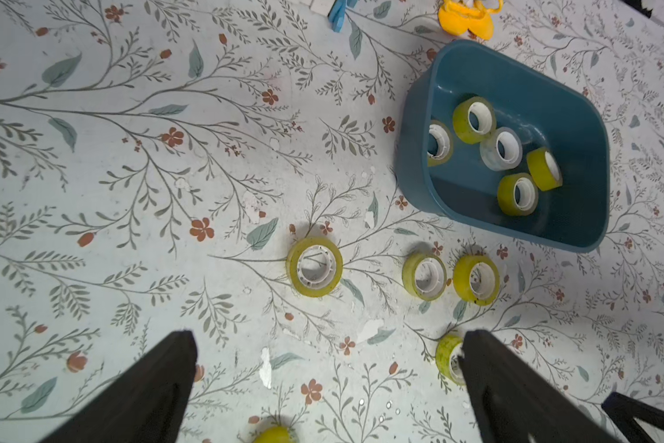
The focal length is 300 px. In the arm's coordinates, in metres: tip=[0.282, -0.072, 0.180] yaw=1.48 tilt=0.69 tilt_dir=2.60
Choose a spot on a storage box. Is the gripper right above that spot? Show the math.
Storage box: pixel (576, 117)
Spot straight below the gripper: (269, 267)
Offset right in the image ≈ 0.355 m
Offset up in the image ≈ 0.153 m
Image right, in the arm's axes = (cos(yaw), sin(yaw)) = (cos(1.48), sin(1.48)) = (0.091, 0.996)
Image up, in the arm's axes = (-sin(yaw), cos(yaw)) = (-0.996, 0.091)
Move = offset right × image right + offset up × image up = 0.355 × (0.091, 0.996) + 0.153 × (-0.996, 0.091) = (-0.120, 0.368) m
Goal = tip + move = (0.282, -0.072) + (-0.120, 0.368) = (0.162, 0.296) m
Distance to move = √((-0.120)² + 0.368²) = 0.387 m
Lined up (within 0.02 m)? 0.387 ≥ 0.02, so no
